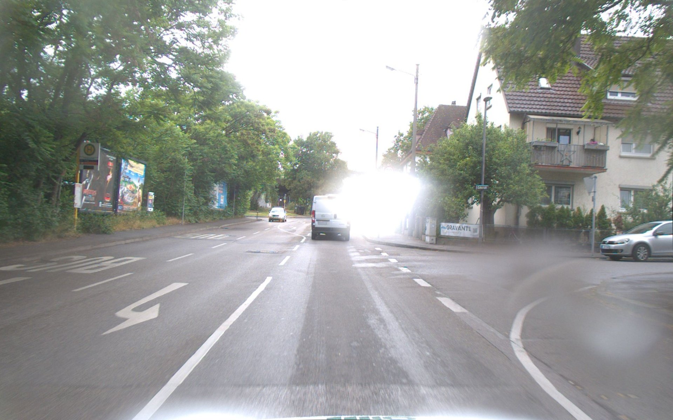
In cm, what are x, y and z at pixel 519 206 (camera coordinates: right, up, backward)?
(768, -1, -2442)

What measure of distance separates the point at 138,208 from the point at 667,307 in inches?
1011

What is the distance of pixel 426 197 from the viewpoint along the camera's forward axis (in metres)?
34.1

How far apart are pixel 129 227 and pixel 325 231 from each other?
9459 millimetres

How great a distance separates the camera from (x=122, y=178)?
26.8 m

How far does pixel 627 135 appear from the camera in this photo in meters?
13.9

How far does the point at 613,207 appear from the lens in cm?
2821

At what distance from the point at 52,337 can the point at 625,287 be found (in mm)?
11027

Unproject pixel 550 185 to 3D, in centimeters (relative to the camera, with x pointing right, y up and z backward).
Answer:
(1043, 102, -2830)

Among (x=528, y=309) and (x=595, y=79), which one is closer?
(x=528, y=309)

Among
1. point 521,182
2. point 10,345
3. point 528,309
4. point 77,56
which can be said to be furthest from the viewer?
point 521,182

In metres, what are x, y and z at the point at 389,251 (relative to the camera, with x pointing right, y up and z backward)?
(1.91, -1.74, -22.95)

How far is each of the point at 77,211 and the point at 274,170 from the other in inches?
1208

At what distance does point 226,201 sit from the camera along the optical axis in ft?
175

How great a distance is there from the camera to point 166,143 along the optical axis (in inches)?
1210

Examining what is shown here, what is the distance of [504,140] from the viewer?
2474cm

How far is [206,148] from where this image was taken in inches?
1560

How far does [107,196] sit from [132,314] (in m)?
18.9

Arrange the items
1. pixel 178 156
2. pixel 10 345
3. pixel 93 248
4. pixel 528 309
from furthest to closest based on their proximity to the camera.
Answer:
pixel 178 156
pixel 93 248
pixel 528 309
pixel 10 345

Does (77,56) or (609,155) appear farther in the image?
(609,155)

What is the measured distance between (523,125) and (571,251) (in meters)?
7.02

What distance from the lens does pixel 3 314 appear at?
7851mm

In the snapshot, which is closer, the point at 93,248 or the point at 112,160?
the point at 93,248
